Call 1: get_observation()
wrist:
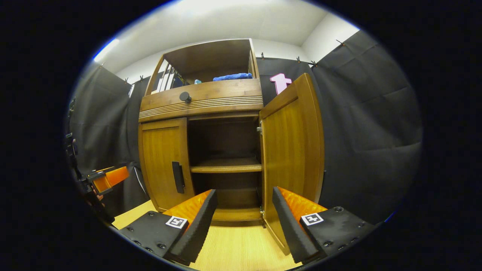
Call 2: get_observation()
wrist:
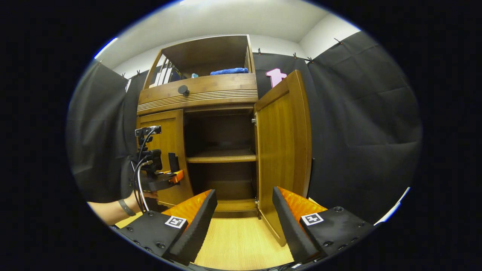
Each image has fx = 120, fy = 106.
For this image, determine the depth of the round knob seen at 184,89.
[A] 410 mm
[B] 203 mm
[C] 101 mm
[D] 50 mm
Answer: [A] 410 mm
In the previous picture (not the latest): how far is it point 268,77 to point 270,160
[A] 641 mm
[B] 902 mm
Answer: [B] 902 mm
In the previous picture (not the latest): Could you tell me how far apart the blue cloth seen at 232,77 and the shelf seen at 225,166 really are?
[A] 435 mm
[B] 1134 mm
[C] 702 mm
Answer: [A] 435 mm
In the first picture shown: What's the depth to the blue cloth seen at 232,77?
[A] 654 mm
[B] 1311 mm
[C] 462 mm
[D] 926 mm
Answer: [C] 462 mm
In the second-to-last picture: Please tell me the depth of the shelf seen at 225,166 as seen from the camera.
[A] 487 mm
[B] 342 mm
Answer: [A] 487 mm
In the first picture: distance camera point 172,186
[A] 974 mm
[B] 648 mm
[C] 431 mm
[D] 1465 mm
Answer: [C] 431 mm
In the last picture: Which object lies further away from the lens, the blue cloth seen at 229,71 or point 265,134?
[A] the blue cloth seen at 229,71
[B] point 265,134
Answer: [A] the blue cloth seen at 229,71
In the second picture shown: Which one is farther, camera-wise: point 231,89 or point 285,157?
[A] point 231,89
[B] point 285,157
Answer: [A] point 231,89
